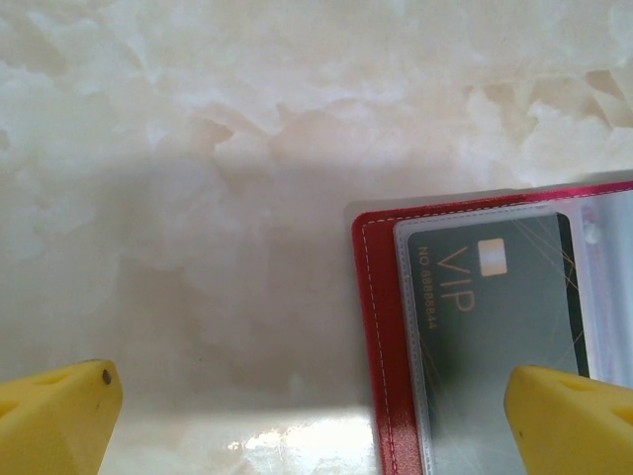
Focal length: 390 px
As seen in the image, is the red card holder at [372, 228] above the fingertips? yes
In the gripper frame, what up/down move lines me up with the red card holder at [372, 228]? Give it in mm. 21 millimeters up
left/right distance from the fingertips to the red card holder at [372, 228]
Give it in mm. 19 millimeters right
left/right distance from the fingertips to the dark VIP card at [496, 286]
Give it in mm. 57 millimeters right
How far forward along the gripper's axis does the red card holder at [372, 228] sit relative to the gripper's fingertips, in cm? approx. 4.4 centimeters
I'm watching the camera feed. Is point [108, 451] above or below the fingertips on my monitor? below
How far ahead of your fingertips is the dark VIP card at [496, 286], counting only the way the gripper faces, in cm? approx. 3.3 centimeters
